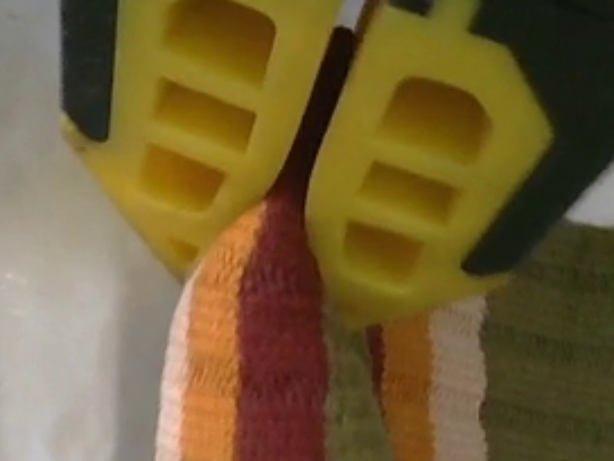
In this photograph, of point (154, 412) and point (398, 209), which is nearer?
point (398, 209)

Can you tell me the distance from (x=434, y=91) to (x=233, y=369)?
0.037 meters

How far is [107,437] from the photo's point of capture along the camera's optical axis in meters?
0.122

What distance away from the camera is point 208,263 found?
104mm

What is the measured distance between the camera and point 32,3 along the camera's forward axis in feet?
0.445

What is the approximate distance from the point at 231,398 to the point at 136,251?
0.137 feet

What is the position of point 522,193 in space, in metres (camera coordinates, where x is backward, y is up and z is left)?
(-0.088, 0.003, -0.021)

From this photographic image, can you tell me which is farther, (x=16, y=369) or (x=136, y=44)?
(x=16, y=369)

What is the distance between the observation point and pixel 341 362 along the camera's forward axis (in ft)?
0.333

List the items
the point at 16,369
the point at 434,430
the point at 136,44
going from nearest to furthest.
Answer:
the point at 136,44 → the point at 16,369 → the point at 434,430

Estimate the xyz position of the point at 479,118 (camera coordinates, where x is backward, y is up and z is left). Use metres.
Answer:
(-0.085, 0.010, -0.016)

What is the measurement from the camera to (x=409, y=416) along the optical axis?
139mm

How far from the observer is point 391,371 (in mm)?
139

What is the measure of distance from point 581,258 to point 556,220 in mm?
73

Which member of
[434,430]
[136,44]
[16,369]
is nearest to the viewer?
[136,44]

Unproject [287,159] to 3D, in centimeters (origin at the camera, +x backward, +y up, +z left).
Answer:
(-10.2, 0.8, 0.2)

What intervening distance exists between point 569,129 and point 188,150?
0.040m

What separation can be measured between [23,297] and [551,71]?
7.9cm

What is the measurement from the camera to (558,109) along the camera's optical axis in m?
0.079

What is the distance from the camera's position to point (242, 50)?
0.087 metres

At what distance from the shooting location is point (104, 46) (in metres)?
0.088
